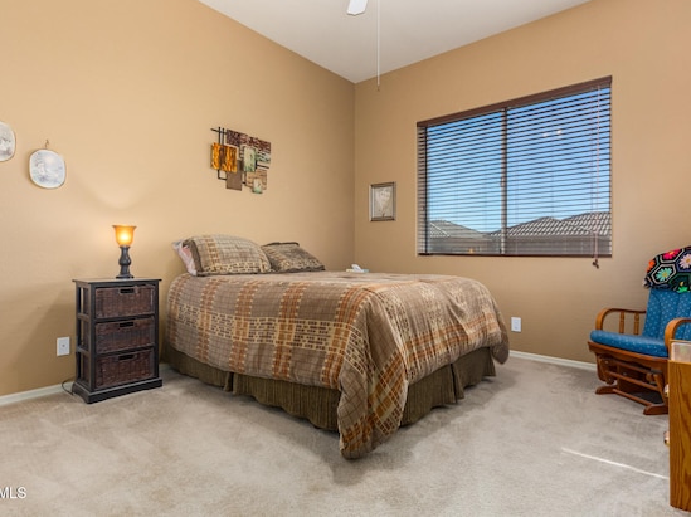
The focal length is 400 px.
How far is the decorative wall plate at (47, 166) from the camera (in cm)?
261.5
